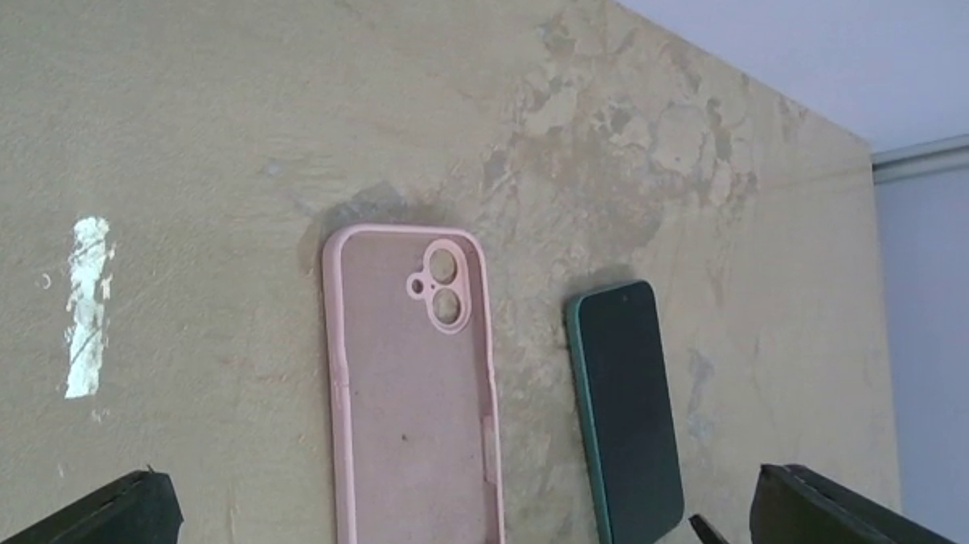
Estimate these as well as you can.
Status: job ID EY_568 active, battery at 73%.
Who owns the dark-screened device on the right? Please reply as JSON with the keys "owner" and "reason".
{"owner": null, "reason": "The photo doesn't show who it belongs to."}
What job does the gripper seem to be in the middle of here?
It may be about to handle a phone or its case, perhaps to fit the two together, though the photo doesn't show for sure.
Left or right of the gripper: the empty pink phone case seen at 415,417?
left
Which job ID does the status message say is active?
The active job ID is EY_568.
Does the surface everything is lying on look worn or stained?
Yes, it looks patchy and worn.
